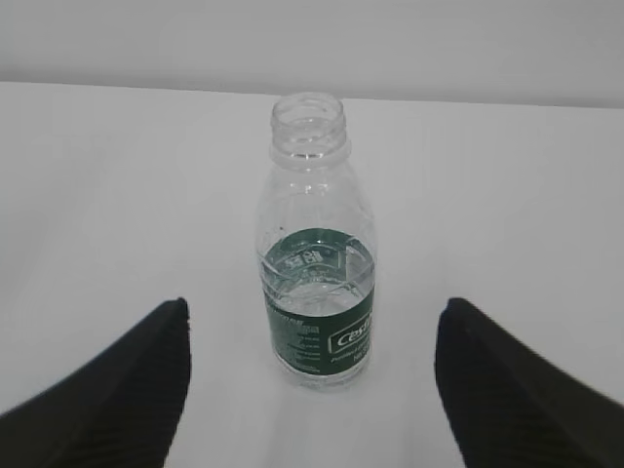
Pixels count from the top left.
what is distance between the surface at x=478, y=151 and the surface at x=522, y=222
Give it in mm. Approximately 94 mm.
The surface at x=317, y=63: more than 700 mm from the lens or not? no
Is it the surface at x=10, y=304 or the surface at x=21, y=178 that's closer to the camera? Should be the surface at x=10, y=304.
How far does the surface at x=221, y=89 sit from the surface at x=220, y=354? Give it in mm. Approximately 353 mm.
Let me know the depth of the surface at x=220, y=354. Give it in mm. About 306 mm.
